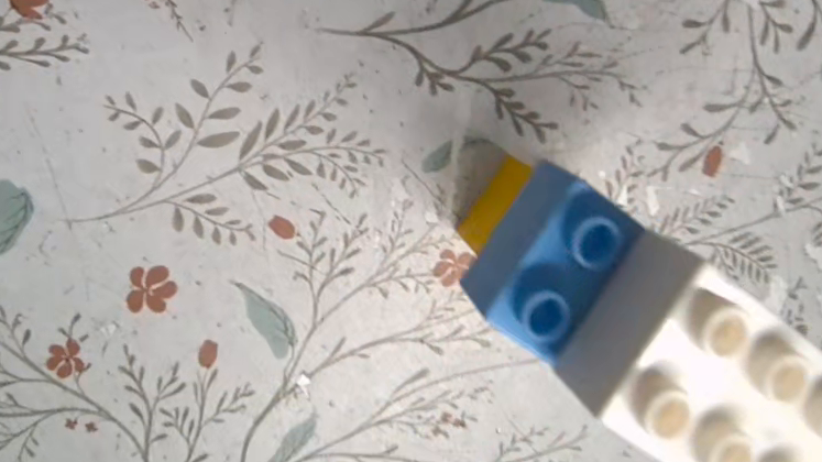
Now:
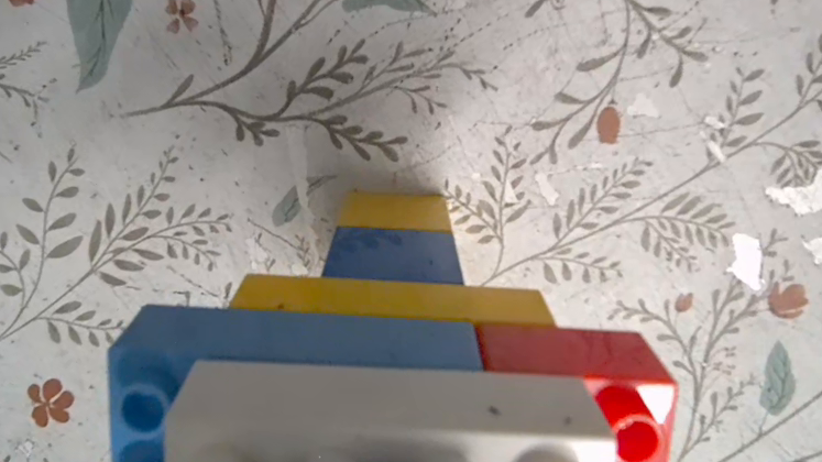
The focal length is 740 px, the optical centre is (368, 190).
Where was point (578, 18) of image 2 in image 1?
[717, 66]
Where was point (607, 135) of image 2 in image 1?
[709, 169]
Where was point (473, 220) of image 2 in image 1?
hidden
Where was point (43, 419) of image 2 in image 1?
[137, 304]
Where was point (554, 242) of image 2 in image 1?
hidden
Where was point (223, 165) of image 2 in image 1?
[395, 103]
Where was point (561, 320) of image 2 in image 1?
hidden
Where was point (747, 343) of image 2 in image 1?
hidden
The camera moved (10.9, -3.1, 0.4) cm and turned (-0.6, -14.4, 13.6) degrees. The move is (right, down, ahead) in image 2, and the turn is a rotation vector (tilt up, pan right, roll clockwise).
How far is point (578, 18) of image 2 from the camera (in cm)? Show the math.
In image 1: (717, 66)
Lens distortion: small, but non-square pixels can throw off triangulation
Estimated depth ≈ 22.1 cm
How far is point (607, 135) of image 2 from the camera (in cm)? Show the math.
In image 1: (709, 169)
Lens distortion: small
Corrected for the turn = (709, 169) rotated by (0.6, 14.4, -13.6) degrees = (950, 39)
Shift in x = 950 - 607 = 343 px
Pixels from centre = 950 - 368 = 582 px
Depth = (focal length * move right - pixels from centre * move ahead) / shift = (740 * 10.9 - 582 * 0.4) / 343 = (8066 - 232.8) / 343 = 7833.2 / 343 = 22.8 cm
